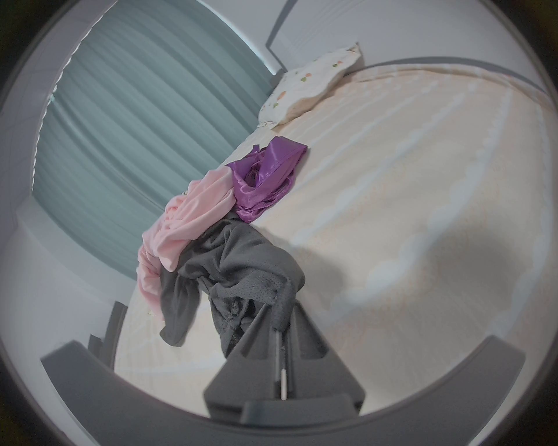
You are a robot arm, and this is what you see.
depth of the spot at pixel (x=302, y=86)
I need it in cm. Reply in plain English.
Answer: From where the picture was taken, the spot at pixel (x=302, y=86) is about 39.4 cm away.
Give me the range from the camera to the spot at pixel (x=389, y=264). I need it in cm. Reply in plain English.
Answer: The estimated depth of the spot at pixel (x=389, y=264) from the camera is 8.2 cm.
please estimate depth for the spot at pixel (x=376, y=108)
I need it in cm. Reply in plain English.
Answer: The spot at pixel (x=376, y=108) has a depth from the camera of 19.2 cm.
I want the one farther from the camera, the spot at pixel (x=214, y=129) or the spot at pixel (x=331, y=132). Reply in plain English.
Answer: As for the spot at pixel (x=214, y=129) and the spot at pixel (x=331, y=132), the farther away is the spot at pixel (x=214, y=129).
